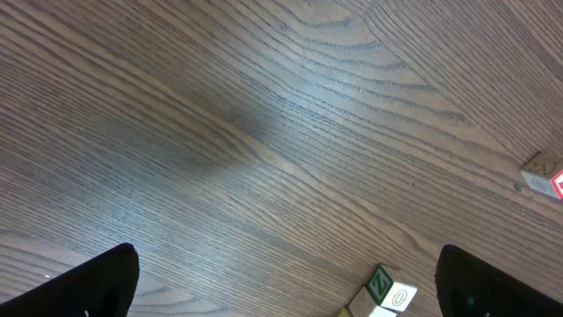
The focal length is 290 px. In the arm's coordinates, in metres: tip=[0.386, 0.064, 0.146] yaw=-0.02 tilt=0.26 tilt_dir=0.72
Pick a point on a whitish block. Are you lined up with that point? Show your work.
Whitish block: pixel (542, 171)
Spot straight below the gripper: (246, 149)
Error right in the image ≈ 0.293 m
Error up in the image ≈ -0.030 m
Image right, in the arm's axes = (cos(yaw), sin(yaw)) = (cos(-0.02), sin(-0.02)) = (1.000, -0.020)
Image up, in the arm's axes = (-sin(yaw), cos(yaw)) = (0.020, 1.000)
Move = error right · image right + error up · image up = 0.293 · (1.000, -0.020) + (-0.030) · (0.020, 1.000) = (0.292, -0.036) m
Goal = tip + move = (0.386, 0.064) + (0.292, -0.036) = (0.678, 0.028) m
Distance to move = √(0.292² + (-0.036)²) = 0.294 m
Lined up (within 0.02 m)? 0.294 ≥ 0.02, so no
